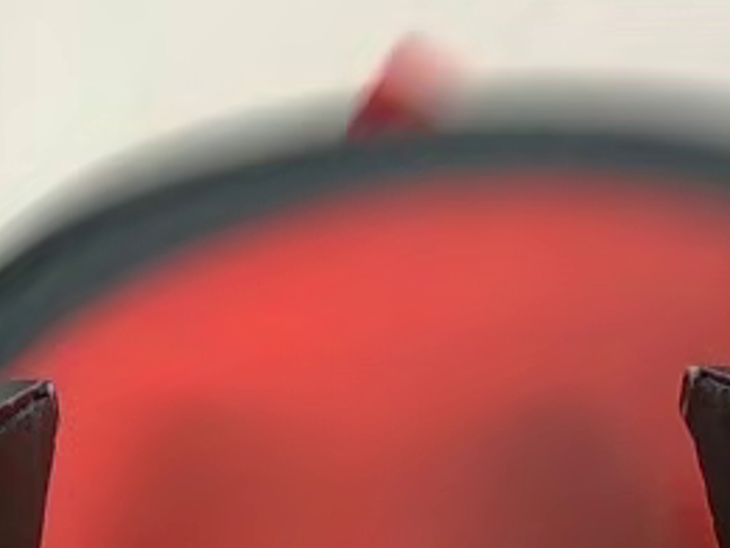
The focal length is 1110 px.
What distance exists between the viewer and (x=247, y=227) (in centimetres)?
15.0

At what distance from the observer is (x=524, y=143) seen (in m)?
0.161

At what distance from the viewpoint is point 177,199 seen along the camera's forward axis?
157mm

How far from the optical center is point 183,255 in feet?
0.483

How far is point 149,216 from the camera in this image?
15.4 cm

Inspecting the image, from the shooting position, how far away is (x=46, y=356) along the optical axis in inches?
5.25

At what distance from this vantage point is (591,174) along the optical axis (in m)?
0.155

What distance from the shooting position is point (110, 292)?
0.143 m

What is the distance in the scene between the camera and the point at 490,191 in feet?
0.503
